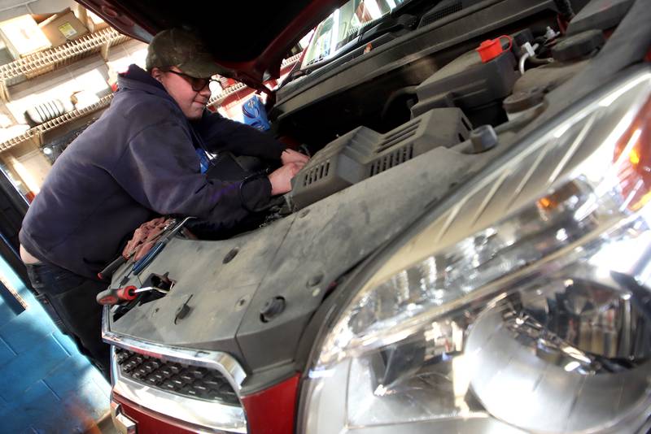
Of the hand tool at pixel [128, 256] and the cardboard box at pixel [63, 28], the one farther from the camera is the cardboard box.
The true length of the camouflage baseball cap at pixel [181, 54], not its pixel size, is 0.24 m.
Width-wise, the cardboard box at pixel [63, 28] comes in at 0.25 m.
In the real world, the longest dimension of the eyeglasses is about 0.18 m.
